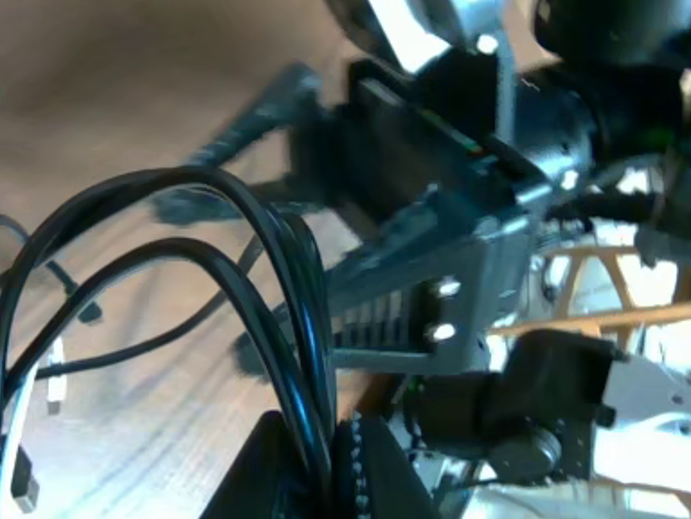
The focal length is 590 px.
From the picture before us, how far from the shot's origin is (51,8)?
12.82 inches

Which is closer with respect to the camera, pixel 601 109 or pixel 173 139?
pixel 601 109

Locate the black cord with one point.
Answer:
(288, 283)

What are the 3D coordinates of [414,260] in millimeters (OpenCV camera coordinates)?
(18, 0, 158)

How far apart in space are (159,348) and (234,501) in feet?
0.968

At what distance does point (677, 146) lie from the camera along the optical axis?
0.704 ft

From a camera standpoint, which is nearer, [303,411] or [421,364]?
[303,411]

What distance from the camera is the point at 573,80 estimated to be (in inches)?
8.46

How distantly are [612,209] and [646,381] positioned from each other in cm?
16.2

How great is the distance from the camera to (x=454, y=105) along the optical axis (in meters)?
0.192

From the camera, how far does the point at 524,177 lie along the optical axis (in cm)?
17.6

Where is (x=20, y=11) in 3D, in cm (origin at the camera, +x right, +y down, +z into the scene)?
(-18.1, -13.8, 31.3)

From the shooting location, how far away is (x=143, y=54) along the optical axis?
0.364m

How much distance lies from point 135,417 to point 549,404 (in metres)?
0.242

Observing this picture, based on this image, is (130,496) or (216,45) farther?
(216,45)

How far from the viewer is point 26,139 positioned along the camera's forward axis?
30.6 centimetres

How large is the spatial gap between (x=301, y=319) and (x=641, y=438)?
0.306 metres

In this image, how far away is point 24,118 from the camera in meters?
0.307
